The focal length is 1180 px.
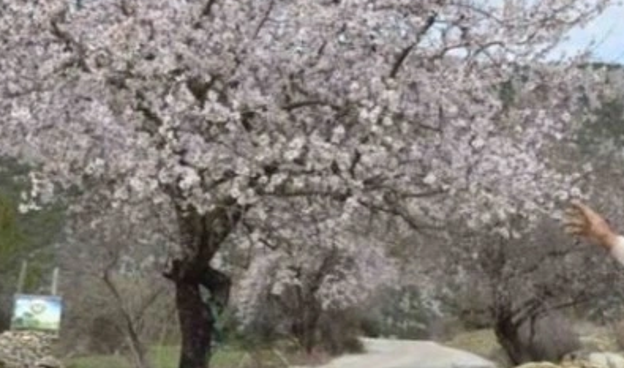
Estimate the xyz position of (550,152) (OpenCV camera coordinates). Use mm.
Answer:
(2479, -333, 12520)

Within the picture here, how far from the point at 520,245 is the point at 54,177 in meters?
18.5

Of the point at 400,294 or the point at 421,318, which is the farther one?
the point at 421,318

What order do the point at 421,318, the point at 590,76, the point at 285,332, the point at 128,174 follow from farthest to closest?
the point at 421,318
the point at 285,332
the point at 590,76
the point at 128,174

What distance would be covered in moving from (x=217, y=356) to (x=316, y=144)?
28.4m

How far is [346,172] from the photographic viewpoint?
30.8 feet

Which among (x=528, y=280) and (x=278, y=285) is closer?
(x=278, y=285)

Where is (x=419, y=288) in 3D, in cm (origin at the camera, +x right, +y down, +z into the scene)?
(295, 287, 3315)

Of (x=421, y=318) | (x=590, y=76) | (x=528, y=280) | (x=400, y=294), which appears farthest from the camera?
(x=421, y=318)

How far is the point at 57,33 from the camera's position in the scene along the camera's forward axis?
8.97 meters

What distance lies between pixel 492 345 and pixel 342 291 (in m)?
10.7

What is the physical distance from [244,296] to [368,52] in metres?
26.0

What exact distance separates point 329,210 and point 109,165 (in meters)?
2.25

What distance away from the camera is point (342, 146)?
942 centimetres

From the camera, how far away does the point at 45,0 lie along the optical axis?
8779 mm

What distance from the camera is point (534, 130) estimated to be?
33.4ft

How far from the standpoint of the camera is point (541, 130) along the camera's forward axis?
1023 centimetres

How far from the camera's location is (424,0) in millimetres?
9911

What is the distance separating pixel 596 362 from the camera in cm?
2418

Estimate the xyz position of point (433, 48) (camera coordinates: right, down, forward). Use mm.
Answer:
(1026, -1148, 10045)

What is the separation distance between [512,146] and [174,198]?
2847 millimetres

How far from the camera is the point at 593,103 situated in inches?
479
